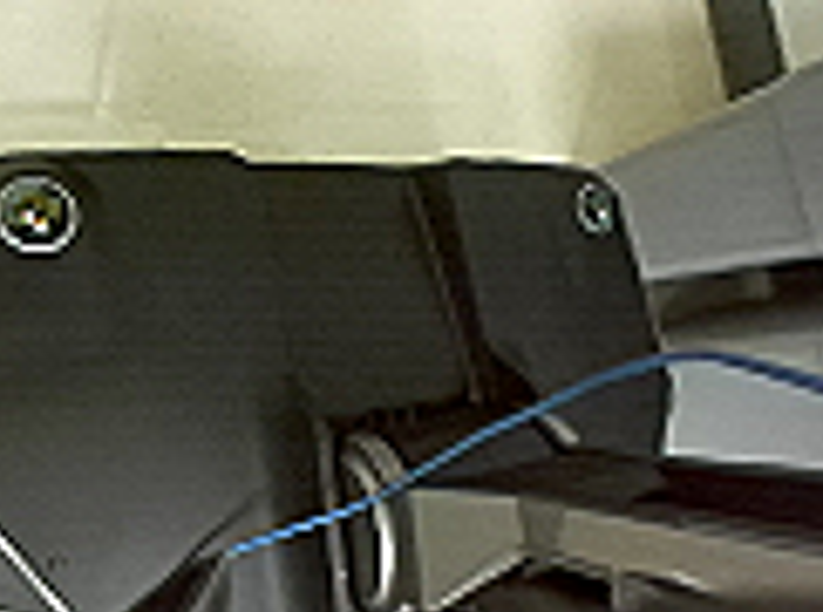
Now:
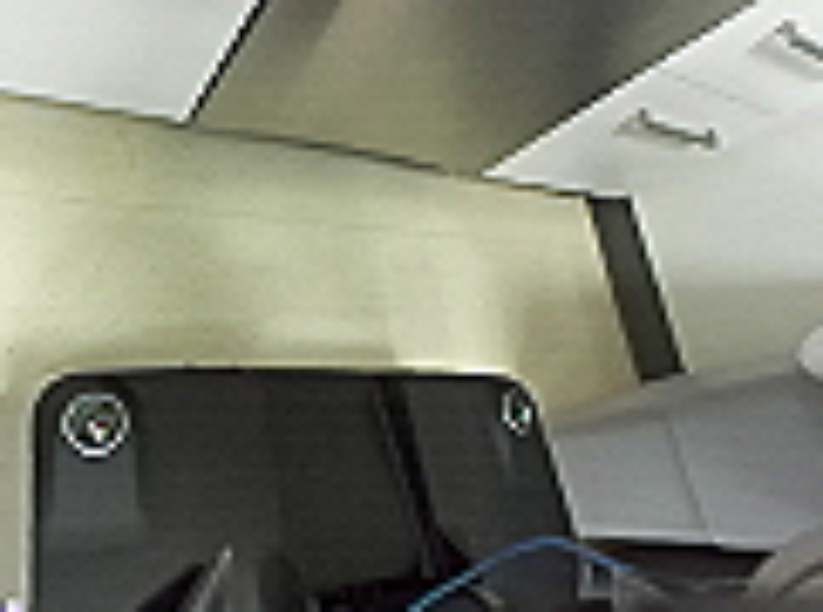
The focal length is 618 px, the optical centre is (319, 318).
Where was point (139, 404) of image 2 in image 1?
[97, 194]
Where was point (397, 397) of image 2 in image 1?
[438, 187]
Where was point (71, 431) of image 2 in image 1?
[3, 223]
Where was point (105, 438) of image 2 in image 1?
[51, 231]
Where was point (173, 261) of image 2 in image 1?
[167, 53]
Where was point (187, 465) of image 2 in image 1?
[163, 269]
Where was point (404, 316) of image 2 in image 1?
[457, 117]
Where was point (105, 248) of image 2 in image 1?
[81, 37]
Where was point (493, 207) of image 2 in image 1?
out of view
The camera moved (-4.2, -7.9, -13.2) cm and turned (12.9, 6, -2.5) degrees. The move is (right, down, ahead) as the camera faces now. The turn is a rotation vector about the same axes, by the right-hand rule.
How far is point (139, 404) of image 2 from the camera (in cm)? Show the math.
In image 1: (97, 194)
Lens distortion: small
Without the rotation = (97, 194) rotated by (-12.9, -6, 2.5) degrees = (29, 321)
Shift in x = 29 - 139 = -110 px
Pixels from centre = 29 - 319 = -290 px
Depth = (focal length · move right - pixels from centre · move ahead) / shift = (618 · (-4.2) - (-290) · (-13.2)) / (-110) = (-2595.6 - 3828) / (-110) = -6423.6 / (-110) = 58.4 cm
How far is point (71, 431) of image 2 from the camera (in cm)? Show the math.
In image 1: (3, 223)
Lens distortion: small
Without the rotation = (3, 223) rotated by (-12.9, -6, 2.5) degrees = (-78, 346)
Shift in x = -78 - 71 = -149 px
Pixels from centre = -78 - 319 = -397 px
Depth = (focal length · move right - pixels from centre · move ahead) / shift = (618 · (-4.2) - (-397) · (-13.2)) / (-149) = (-2595.6 - 5240.4) / (-149) = -7836 / (-149) = 52.6 cm
